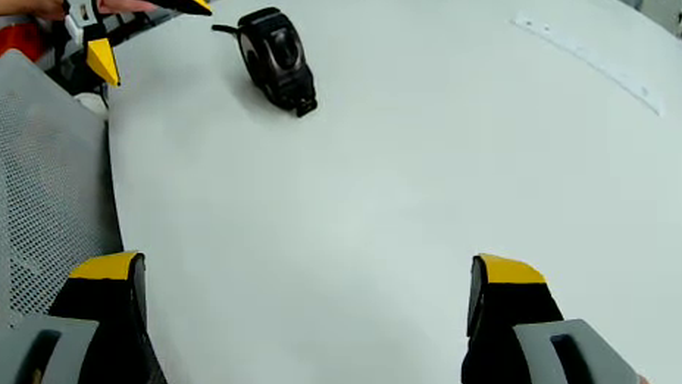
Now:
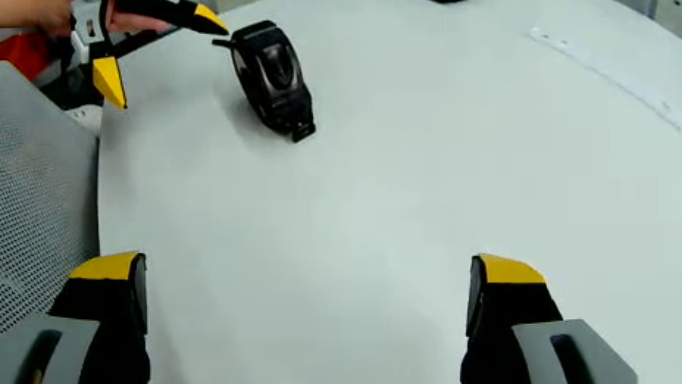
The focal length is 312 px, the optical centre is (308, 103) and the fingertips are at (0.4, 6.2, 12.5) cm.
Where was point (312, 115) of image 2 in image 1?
[314, 92]
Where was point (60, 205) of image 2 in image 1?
[73, 187]
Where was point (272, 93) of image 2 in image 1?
[279, 73]
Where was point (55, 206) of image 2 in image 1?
[70, 188]
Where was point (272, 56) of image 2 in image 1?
[279, 39]
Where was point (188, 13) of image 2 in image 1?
out of view
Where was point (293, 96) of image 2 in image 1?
[296, 75]
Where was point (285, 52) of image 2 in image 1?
[291, 35]
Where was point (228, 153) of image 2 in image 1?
[233, 131]
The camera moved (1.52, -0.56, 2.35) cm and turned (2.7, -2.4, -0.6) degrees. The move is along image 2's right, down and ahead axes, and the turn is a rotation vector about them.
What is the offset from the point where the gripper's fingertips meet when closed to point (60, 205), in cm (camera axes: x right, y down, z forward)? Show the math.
Same point in image 1: (73, 187)
Lens distortion: too large to triangulate
Depth by eye ~ 20.7 cm
Right of the camera ~ -22.6 cm
Down from the camera ~ 9.3 cm
Offset = (right, down, depth) - fingertips = (-22.6, 9.3, 20.7) - (0.4, 6.2, 12.5) = (-23.0, 3.1, 8.2) cm
If I closed now, would that point be between the fingertips? no
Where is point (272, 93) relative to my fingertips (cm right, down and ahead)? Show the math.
Same point in image 1: (279, 73)
Lens distortion: small
Without the rotation = (279, 73) rotated by (-2.7, 2.4, 0.6) degrees = (292, 88)
Shift in x = 292 - 272 = 20 px
Pixels from centre = 292 - 308 = -16 px
Depth = (focal length * move right - pixels from centre * move ahead) / shift = (312 * 1.52 - (-16) * 2.35) / 20 = (474.24 - (-37.6)) / 20 = 511.84 / 20 = 25.6 cm
Right of the camera = (x - centre x) * depth / focal length = (272 - 308) * 25.6 / 312 = -3.0 cm
Down from the camera = (y - centre y) * depth / focal length = (93 - 103) * 25.6 / 312 = -0.8 cm
Offset = (right, down, depth) - fingertips = (-3.0, -0.8, 25.6) - (0.4, 6.2, 12.5) = (-3.4, -7.0, 13.1) cm
If I closed now, would that point be between the fingertips? no
